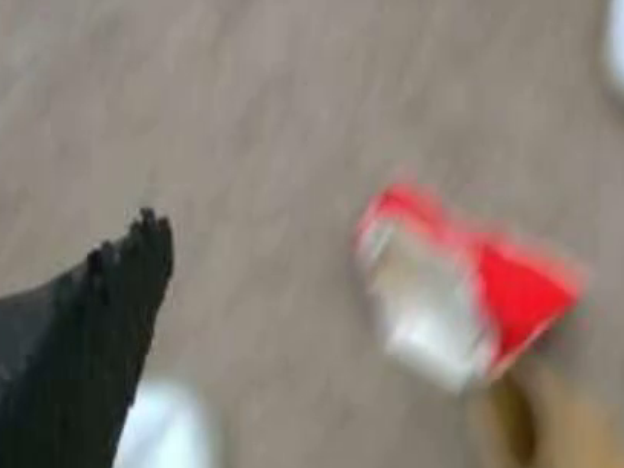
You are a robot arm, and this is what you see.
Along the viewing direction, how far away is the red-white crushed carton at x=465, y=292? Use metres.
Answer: The red-white crushed carton at x=465, y=292 appears at a camera distance of 0.463 m.
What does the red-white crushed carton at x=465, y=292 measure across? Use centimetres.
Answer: The physical width of the red-white crushed carton at x=465, y=292 comes out to 12.7 cm.
